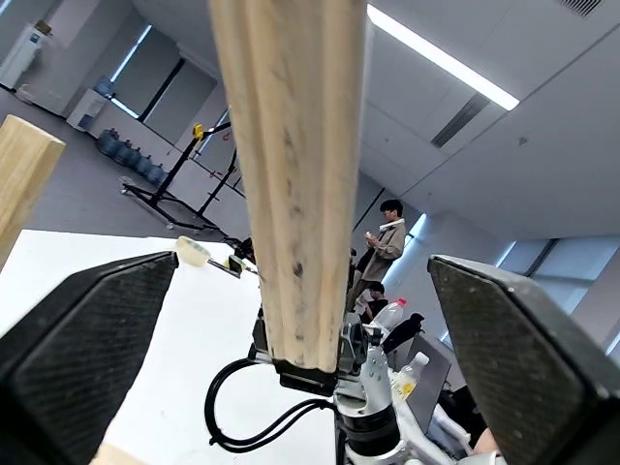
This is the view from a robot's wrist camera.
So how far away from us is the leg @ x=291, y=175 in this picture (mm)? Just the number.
91

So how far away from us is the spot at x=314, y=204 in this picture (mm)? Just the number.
96

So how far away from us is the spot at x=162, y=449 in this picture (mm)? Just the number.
330

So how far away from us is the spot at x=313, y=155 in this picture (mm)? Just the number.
88

